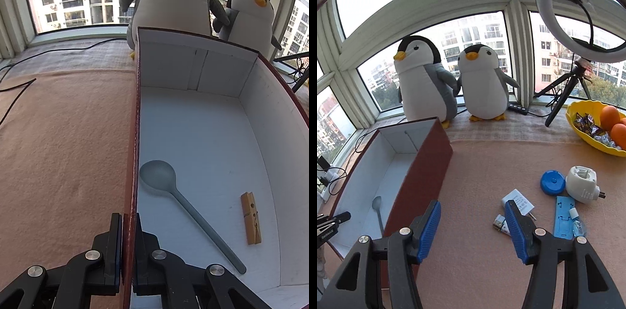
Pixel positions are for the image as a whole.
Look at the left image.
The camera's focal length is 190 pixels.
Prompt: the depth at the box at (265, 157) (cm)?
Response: 23.3

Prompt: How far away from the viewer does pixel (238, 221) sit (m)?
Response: 0.185

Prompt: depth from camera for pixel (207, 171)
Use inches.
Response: 8.4

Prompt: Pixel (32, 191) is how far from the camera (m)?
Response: 0.172

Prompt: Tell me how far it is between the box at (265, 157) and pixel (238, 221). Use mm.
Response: 106

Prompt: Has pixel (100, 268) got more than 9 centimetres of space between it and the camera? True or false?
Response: False

